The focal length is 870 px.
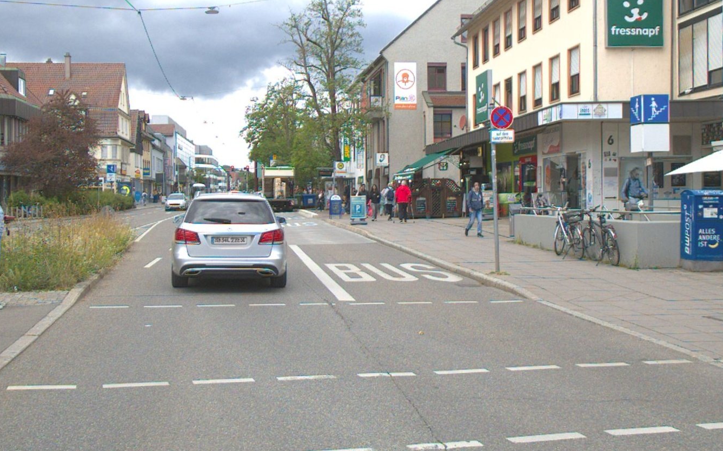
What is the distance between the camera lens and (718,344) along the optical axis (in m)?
9.08

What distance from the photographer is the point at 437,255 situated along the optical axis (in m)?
19.8

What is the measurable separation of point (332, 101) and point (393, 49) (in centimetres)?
557

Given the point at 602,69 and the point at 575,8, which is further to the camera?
the point at 575,8

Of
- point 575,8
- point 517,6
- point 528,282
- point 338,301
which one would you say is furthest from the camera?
point 517,6

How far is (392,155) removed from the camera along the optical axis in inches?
2322

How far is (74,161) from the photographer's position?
193ft

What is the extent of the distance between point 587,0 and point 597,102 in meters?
5.58

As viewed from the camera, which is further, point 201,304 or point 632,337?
point 201,304

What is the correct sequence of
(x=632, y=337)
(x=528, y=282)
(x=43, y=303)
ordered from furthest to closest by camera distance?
(x=528, y=282) → (x=43, y=303) → (x=632, y=337)

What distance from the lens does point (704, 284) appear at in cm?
1444

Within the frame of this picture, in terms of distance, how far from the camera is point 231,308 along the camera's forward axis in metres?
11.4

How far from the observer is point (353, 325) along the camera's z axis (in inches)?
398

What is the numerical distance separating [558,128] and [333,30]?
27.9m

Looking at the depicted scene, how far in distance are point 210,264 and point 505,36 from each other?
3106 cm

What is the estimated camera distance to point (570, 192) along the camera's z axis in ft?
113

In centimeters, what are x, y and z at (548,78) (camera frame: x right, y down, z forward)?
(751, -562, 3522)

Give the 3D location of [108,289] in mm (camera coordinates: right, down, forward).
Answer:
(-3881, 941, 13323)

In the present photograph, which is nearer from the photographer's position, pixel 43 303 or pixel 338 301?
pixel 43 303

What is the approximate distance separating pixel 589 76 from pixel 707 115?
4224mm

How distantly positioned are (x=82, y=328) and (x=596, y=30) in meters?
24.6

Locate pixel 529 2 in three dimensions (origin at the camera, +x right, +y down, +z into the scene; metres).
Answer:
(7.21, -9.10, 37.47)

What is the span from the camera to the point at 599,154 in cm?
2981
